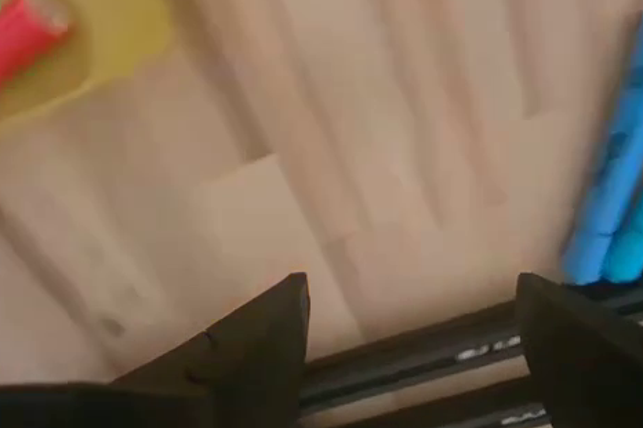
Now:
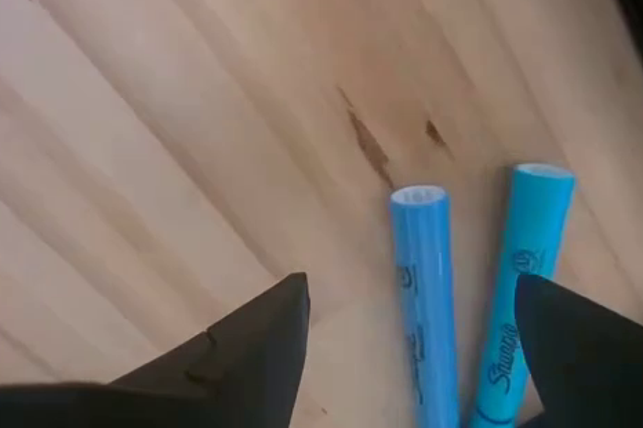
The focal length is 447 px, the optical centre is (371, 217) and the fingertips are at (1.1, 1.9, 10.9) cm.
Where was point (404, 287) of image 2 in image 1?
[630, 87]
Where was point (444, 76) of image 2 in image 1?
out of view
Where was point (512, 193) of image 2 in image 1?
out of view
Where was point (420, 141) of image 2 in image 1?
out of view
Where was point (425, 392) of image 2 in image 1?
[607, 189]
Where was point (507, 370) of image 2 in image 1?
out of view
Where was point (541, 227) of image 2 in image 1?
out of view
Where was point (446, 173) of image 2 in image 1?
out of view
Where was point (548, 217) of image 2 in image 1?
out of view
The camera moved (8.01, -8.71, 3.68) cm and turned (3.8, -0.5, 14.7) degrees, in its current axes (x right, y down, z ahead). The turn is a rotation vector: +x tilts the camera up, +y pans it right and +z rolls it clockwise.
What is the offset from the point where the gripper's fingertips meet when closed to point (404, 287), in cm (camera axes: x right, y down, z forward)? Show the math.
Match in image 1: (630, 87)
Lens distortion: small
Without the rotation = (630, 87) rotated by (-3.8, 0.5, -14.7) degrees = (592, 57)
Disparity in y = 57 - 287 = -230 px
Pixels from centre = 57 - 217 = -160 px
Depth = (focal length × move down - pixels from centre × move ahead) / disparity = (447 × (-8.71) - (-160) × 3.68) / (-230) = (-3893.37 - (-588.8)) / (-230) = -3304.57 / (-230) = 14.4 cm
Right of the camera = (x - centre x) × depth / focal length = (404 - 371) × 14.4 / 447 = 1.1 cm
Down from the camera = (y - centre y) × depth / focal length = (287 - 217) × 14.4 / 447 = 2.3 cm
From the fingertips = (right, down, depth) - fingertips = (1.1, 2.3, 14.4) - (1.1, 1.9, 10.9) = (0.0, 0.4, 3.5) cm
Between the fingers? no
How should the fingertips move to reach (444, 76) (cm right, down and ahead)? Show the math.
Match in image 1: out of view, so can't triangulate
Depth by eye ≈ 13.1 cm
Right of the camera = (x - centre x) × depth / focal length = (444 - 371) × 13.1 / 447 = 2.1 cm
Down from the camera = (y - centre y) × depth / focal length = (76 - 217) × 13.1 / 447 = -4.1 cm
From the fingertips = (right, down, depth) - fingertips = (2.1, -4.1, 13.1) - (1.1, 1.9, 10.9) = (1.0, -6.0, 2.2) cm
Between the fingers? no
